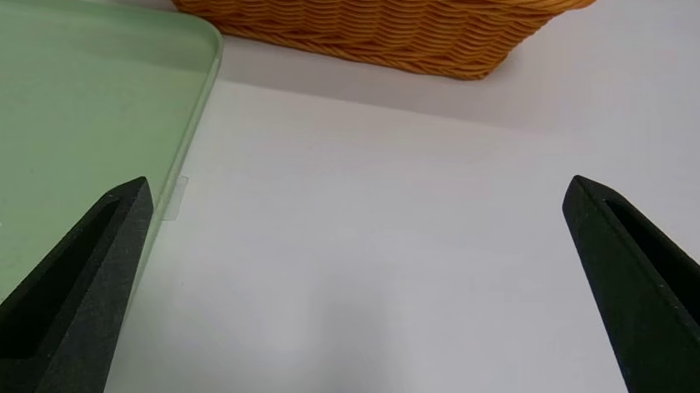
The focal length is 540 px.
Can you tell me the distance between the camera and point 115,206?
102mm

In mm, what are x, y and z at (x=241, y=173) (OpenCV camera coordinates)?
(-62, -13, 303)

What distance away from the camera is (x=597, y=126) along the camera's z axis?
0.373 meters

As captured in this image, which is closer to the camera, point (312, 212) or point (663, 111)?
point (312, 212)

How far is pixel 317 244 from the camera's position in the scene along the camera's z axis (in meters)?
0.282

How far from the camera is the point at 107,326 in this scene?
0.090m

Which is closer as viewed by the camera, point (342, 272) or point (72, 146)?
point (342, 272)

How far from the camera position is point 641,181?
1.136 feet

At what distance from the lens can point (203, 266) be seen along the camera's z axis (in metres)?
0.263

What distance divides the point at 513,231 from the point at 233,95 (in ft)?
0.617

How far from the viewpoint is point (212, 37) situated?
1.178 feet

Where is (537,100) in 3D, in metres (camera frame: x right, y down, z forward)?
(0.127, -0.065, 0.381)

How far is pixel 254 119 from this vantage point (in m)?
0.331

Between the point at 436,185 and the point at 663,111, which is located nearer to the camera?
the point at 436,185

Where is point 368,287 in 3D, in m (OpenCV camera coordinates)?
(0.009, 0.046, 0.270)

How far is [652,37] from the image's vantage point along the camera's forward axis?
451 millimetres

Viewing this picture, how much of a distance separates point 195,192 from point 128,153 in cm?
4.7

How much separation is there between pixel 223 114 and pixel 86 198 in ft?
0.318

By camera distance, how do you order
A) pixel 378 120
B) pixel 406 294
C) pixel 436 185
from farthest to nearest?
1. pixel 378 120
2. pixel 436 185
3. pixel 406 294

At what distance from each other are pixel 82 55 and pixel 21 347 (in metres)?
0.315

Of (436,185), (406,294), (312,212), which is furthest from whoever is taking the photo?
(436,185)

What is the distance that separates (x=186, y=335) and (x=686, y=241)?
0.281m

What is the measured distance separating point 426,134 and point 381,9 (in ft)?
0.263
